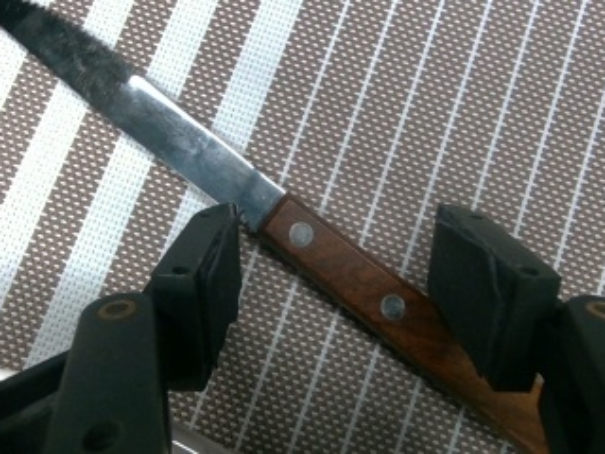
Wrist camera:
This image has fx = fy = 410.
Query: Which one is closer up, the spot at pixel [484, 104] or the spot at pixel [585, 369]?
(a) the spot at pixel [585, 369] (b) the spot at pixel [484, 104]
Result: (a)
Query: Could you estimate how much farther the spot at pixel [545, 84] is from the camera than the spot at pixel [458, 349]?
(a) 22 mm (b) 11 mm (c) 45 mm
Result: (a)
Query: Say the depth of the wood-handled knife seen at [339, 263].
(a) 102 mm (b) 411 mm (c) 205 mm
Result: (a)
